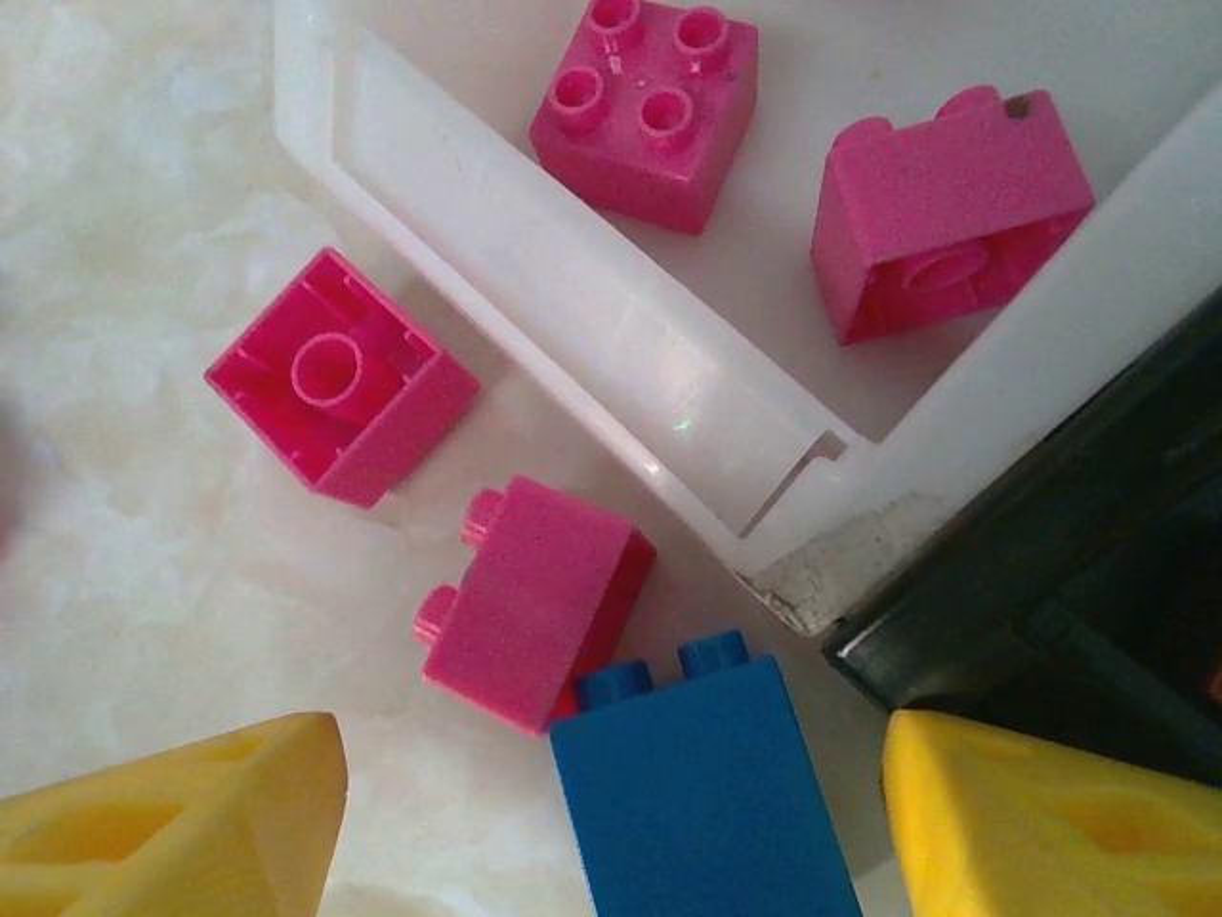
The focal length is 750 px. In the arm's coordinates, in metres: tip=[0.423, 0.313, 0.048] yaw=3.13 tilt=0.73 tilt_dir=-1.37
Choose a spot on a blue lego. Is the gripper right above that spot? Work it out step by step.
Blue lego: at (697, 793)
Spot straight below the gripper: (621, 747)
Error right in the image ~ 0.010 m
Error up in the image ~ -0.006 m
Image right, in the arm's axes = (cos(yaw), sin(yaw)) = (cos(3.13), sin(3.13)) = (-1.000, 0.012)
Image up, in the arm's axes = (-sin(yaw), cos(yaw)) = (-0.012, -1.000)
Move = error right * image right + error up * image up = 0.010 * (-1.000, 0.012) + (-0.006) * (-0.012, -1.000) = (-0.010, 0.006) m
Goal = tip + move = (0.423, 0.313) + (-0.010, 0.006) = (0.413, 0.319) m
Length of the move = sqrt((-0.010)**2 + 0.006**2) = 0.012 m
Lined up (within 0.02 m)? 0.012 < 0.02, so yes
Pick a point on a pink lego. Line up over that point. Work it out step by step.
Pink lego: at (535, 602)
Spot straight below the gripper: (621, 747)
Error right in the image ~ -0.011 m
Error up in the image ~ 0.019 m
Image right, in the arm's axes = (cos(yaw), sin(yaw)) = (cos(3.13), sin(3.13)) = (-1.000, 0.012)
Image up, in the arm's axes = (-sin(yaw), cos(yaw)) = (-0.012, -1.000)
Move = error right * image right + error up * image up = -0.011 * (-1.000, 0.012) + 0.019 * (-0.012, -1.000) = (0.011, -0.019) m
Goal = tip + move = (0.423, 0.313) + (0.011, -0.019) = (0.434, 0.294) m
Length of the move = sqrt(0.011**2 + (-0.019)**2) = 0.022 m
Lined up to begin with (within 0.02 m)? 0.022 >= 0.02, so no
